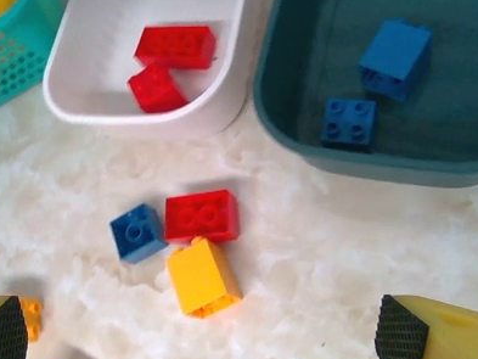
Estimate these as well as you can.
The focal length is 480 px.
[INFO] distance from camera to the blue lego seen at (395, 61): 30.6 cm.
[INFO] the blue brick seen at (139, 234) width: 3.5 cm.
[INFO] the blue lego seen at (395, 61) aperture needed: 4.3 cm.
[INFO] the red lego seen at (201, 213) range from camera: 33.2 cm.
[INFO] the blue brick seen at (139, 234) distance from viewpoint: 35.4 cm.
